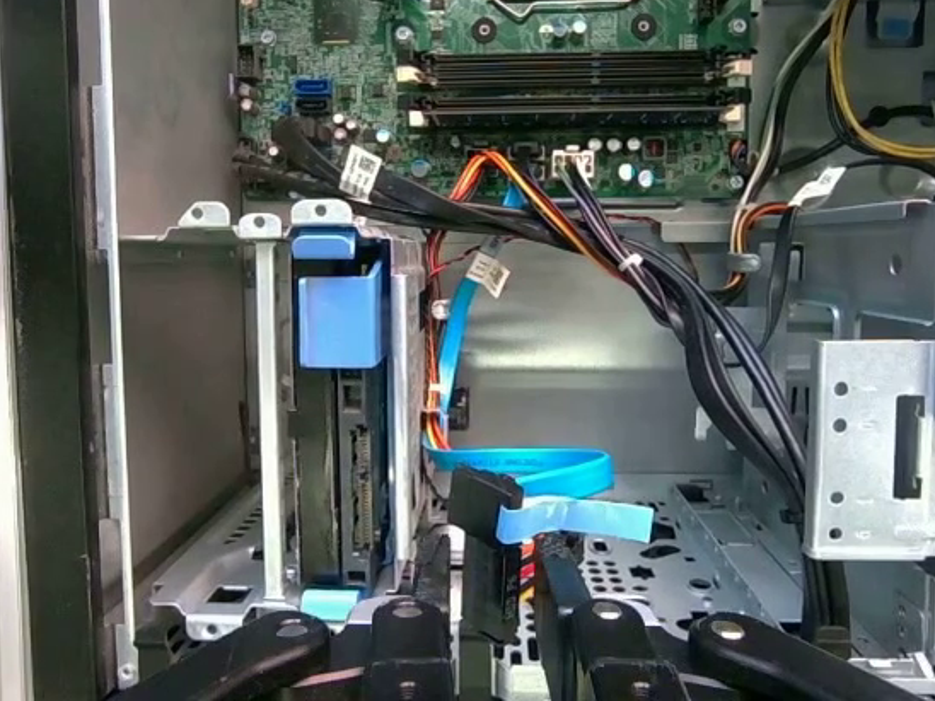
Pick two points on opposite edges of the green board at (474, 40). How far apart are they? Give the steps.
Real span ≈ 24.4 cm
Endpoints: (239, 40), (749, 40)
Span in the image = 749 - 239 = 510 px
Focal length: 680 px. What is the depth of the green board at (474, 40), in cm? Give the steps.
Distance from the camera = focal length * real span / span in the image = 680 * 24.4 / 510 = 32.5 cm
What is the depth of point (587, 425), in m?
0.350
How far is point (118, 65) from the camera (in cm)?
23.0
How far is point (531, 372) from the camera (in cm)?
35.0
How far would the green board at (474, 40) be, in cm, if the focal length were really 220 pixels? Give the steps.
Distance from the camera = focal length * real span / span in the image = 220 * 24.4 / 510 = 10.5 cm
